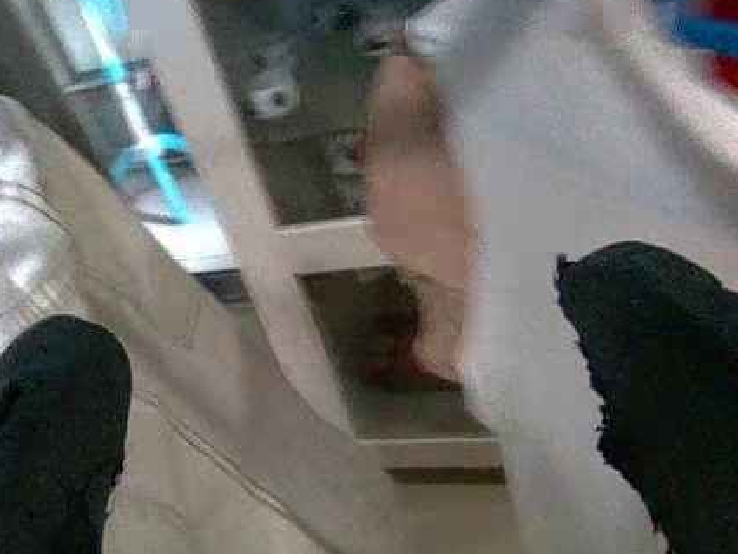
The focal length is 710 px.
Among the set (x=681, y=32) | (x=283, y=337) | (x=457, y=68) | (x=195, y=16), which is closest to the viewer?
(x=681, y=32)

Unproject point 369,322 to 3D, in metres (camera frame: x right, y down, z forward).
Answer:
(0.001, 0.064, 0.999)

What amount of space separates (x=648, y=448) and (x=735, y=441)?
0.059 ft

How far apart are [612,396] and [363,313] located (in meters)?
0.872

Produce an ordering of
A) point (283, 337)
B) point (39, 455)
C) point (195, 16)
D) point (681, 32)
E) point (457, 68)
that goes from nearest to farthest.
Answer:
point (39, 455)
point (681, 32)
point (457, 68)
point (195, 16)
point (283, 337)

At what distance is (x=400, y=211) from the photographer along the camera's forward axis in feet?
1.108

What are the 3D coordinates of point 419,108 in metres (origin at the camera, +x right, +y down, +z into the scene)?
(0.022, -0.074, 0.310)

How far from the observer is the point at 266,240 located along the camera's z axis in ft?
2.559

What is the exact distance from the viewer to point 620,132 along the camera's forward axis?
0.726 ft

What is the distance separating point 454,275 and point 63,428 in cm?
27.1

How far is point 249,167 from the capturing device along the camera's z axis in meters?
0.724

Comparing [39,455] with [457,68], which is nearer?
[39,455]

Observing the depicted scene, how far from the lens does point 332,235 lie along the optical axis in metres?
0.766

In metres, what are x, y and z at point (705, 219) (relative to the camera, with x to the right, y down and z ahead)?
(0.096, -0.016, 0.209)

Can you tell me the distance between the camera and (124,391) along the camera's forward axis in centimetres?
9.8

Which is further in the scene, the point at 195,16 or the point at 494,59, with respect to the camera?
the point at 195,16

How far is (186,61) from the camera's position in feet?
2.136

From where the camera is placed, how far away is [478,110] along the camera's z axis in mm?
280

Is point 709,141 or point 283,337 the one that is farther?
point 283,337

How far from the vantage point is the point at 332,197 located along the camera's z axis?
807 mm

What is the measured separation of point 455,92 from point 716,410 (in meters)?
0.229

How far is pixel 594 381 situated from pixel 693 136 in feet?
0.405
